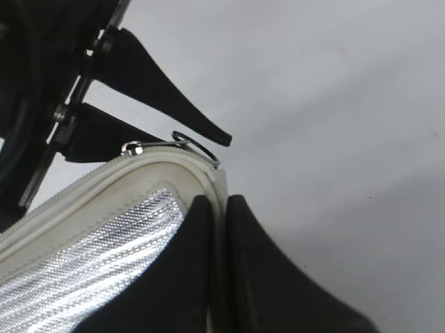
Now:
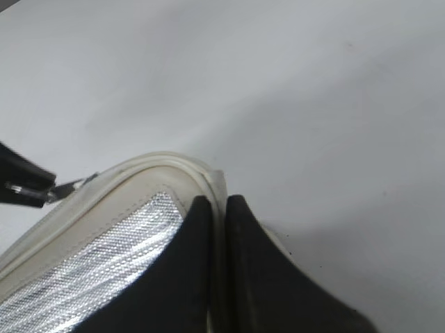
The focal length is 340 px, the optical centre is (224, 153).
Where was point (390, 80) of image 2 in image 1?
[390, 89]
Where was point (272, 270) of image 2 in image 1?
on the gripper
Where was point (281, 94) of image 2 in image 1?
[281, 97]
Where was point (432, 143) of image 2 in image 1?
[429, 154]
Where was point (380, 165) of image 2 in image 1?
[376, 173]
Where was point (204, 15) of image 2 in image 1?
[206, 13]
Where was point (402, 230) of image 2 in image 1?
[395, 238]
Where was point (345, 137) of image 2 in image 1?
[343, 143]
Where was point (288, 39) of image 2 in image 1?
[290, 42]
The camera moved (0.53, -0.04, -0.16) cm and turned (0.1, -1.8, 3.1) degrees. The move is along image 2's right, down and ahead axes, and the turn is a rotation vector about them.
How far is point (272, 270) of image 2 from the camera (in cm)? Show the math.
Same point in image 1: it moves with the camera, so can't triangulate
Depth by eye: about 7.5 cm
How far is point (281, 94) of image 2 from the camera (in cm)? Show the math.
Same point in image 1: (281, 97)
Lens distortion: small
Corrected for the turn = (281, 97) rotated by (-0.1, 1.8, -3.1) degrees = (289, 94)
Shift in x = 289 - 281 = 8 px, too small to triangulate
Depth by eye: about 25.5 cm
